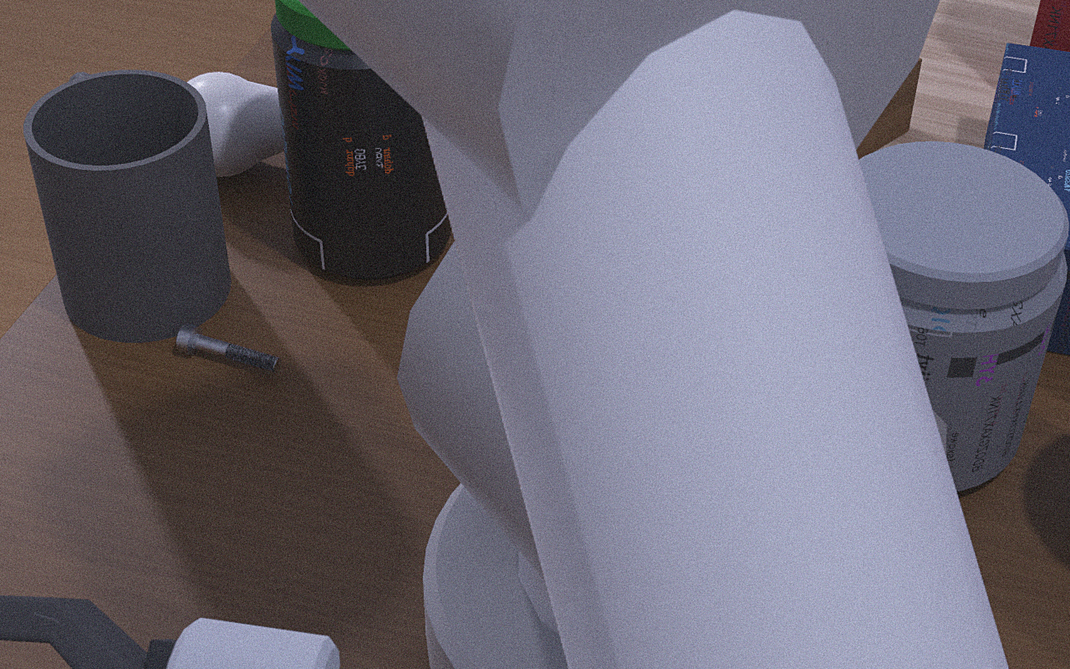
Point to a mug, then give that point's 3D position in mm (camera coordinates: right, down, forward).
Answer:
(133, 215), at (-146, -43, 600)

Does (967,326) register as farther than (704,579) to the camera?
Yes

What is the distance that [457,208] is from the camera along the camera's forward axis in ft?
1.06

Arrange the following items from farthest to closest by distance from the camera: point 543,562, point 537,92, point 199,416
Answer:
point 199,416, point 543,562, point 537,92

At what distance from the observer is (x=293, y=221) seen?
2.189 ft

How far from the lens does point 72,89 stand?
627 millimetres

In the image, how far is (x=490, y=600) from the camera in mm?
500

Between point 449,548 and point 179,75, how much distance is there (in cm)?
175.8

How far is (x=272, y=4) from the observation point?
7.571 feet

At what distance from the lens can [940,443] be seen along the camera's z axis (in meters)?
0.32

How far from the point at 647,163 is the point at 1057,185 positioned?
38.6 cm

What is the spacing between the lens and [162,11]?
2.29 metres

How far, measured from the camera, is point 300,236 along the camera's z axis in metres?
0.67

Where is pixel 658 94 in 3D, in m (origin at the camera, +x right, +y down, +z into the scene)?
(0.022, -0.043, 0.297)

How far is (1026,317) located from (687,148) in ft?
0.88

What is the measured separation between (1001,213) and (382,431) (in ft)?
0.76

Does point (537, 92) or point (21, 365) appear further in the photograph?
point (21, 365)

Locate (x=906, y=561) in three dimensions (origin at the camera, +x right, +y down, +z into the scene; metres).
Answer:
(0.066, 0.040, 0.294)
